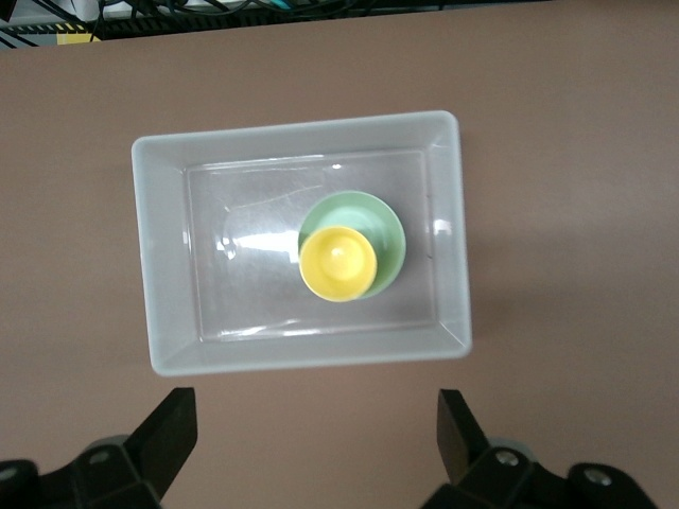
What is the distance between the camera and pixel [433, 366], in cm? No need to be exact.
50 cm.
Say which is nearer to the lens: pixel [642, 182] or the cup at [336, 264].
The cup at [336, 264].
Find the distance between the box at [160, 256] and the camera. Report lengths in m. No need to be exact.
0.44 m.
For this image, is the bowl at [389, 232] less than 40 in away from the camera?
Yes.
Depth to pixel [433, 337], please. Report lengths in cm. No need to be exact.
46 cm.
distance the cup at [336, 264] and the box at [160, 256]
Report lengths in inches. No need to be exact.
8 in.
